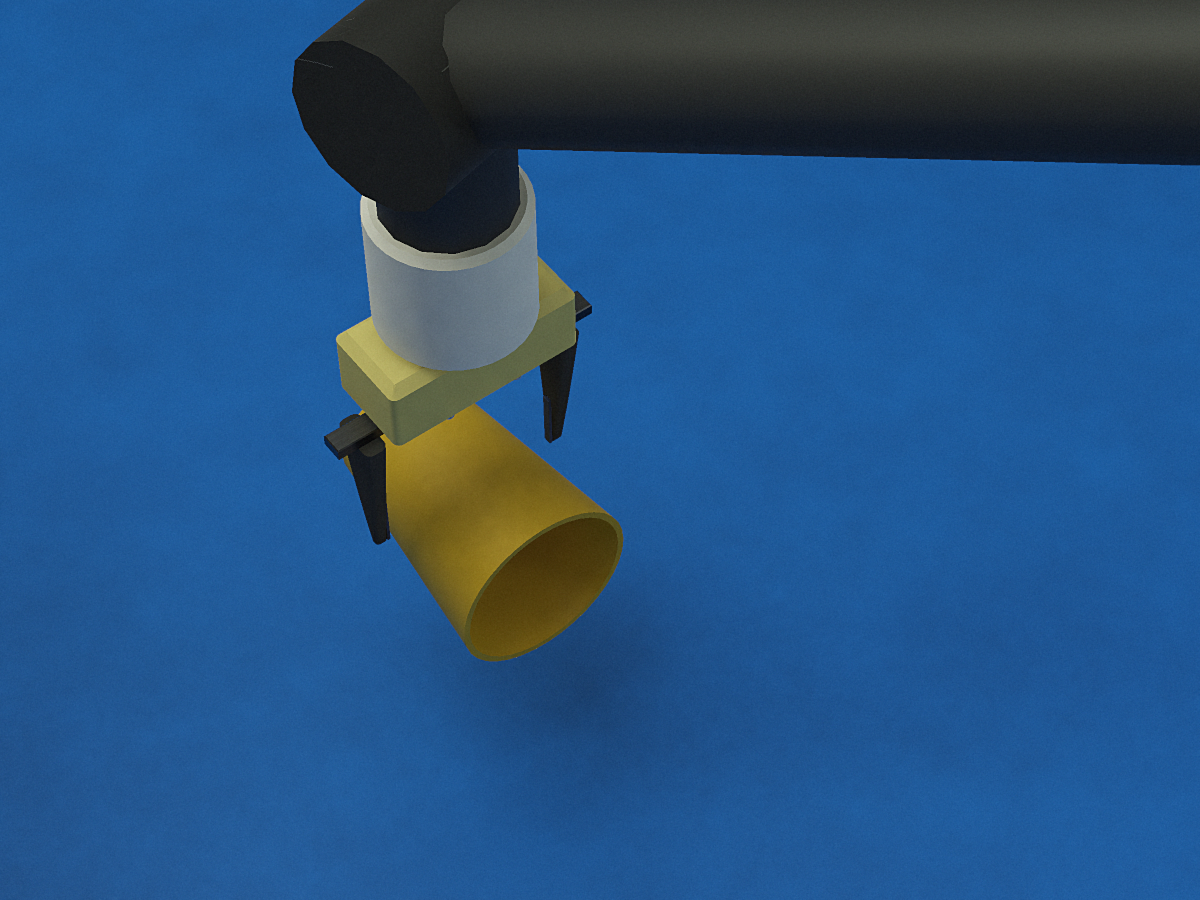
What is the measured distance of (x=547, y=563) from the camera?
4.345 feet

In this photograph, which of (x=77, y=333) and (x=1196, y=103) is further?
(x=77, y=333)

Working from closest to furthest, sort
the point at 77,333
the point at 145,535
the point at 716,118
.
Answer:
the point at 716,118 → the point at 145,535 → the point at 77,333

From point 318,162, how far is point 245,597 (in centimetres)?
32.5

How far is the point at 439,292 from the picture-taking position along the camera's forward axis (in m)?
1.142

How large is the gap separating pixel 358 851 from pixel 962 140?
539 mm

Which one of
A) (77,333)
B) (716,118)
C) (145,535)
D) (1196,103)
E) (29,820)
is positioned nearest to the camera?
(1196,103)

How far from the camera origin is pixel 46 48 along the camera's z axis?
175.8 centimetres

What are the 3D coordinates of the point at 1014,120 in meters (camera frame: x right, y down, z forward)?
(0.125, -0.100, 0.907)

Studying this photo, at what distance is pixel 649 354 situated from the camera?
5.096ft

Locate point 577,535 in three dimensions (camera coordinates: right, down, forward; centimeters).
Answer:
(-1.0, 3.7, 131.5)

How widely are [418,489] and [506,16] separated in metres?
0.294

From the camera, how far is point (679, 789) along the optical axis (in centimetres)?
135.3

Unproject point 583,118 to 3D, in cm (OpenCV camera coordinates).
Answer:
(-0.6, -11.3, 102.1)

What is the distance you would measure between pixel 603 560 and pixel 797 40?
401 mm

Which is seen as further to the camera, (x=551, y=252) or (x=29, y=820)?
(x=551, y=252)

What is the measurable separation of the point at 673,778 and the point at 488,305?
0.978 ft

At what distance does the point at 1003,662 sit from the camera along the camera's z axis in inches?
55.00

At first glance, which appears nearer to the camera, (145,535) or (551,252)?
(145,535)

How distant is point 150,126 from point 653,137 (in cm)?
74.9

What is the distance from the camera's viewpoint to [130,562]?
4.809ft

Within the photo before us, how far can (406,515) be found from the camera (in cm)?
128.4

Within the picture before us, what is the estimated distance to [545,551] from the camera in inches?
52.19
